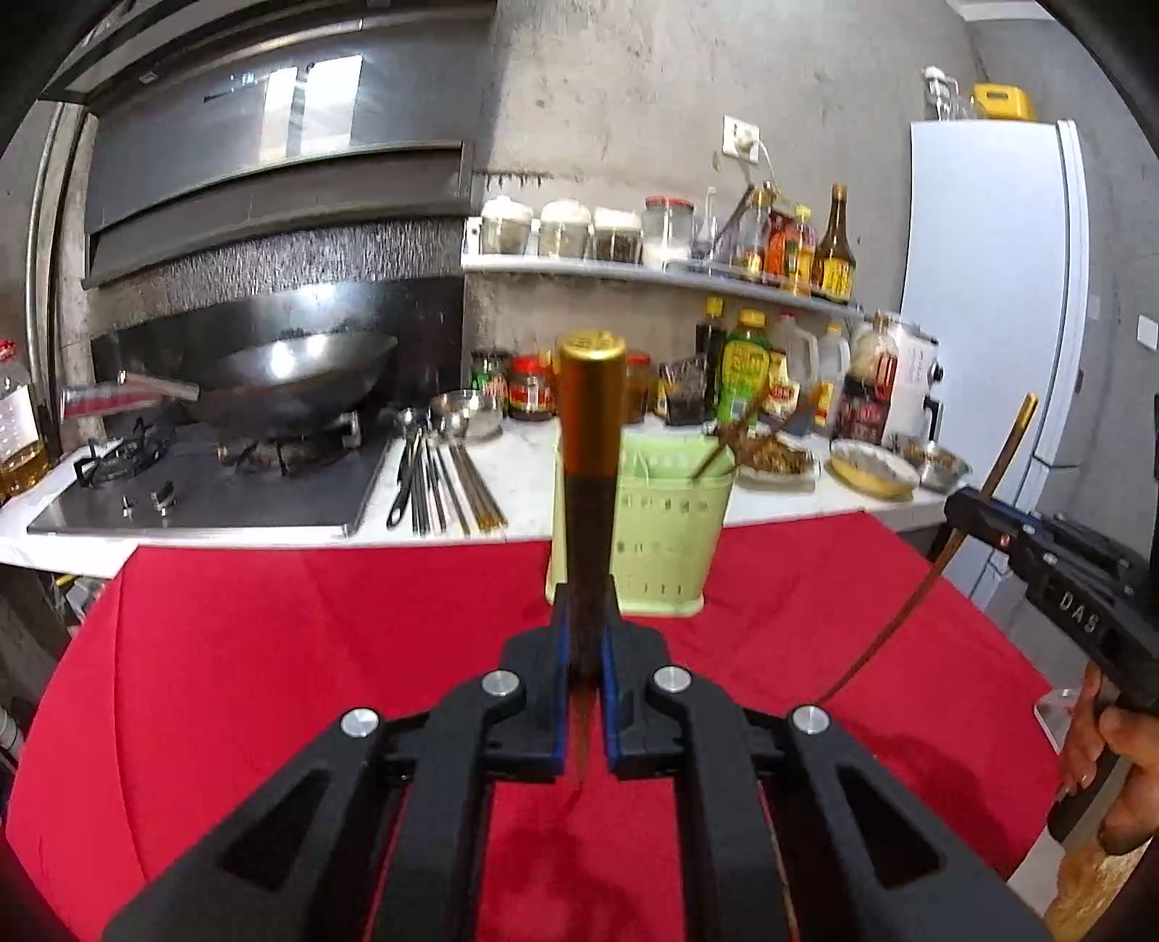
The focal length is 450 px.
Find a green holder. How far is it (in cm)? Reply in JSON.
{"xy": [667, 522], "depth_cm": 33.7}
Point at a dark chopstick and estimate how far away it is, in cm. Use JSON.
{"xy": [589, 435], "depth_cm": 5.1}
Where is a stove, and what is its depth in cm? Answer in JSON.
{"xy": [218, 486], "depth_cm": 47.8}
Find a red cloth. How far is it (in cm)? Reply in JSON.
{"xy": [290, 653], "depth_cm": 28.4}
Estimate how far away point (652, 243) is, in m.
0.669
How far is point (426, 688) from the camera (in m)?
0.283
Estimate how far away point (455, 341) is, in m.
0.761
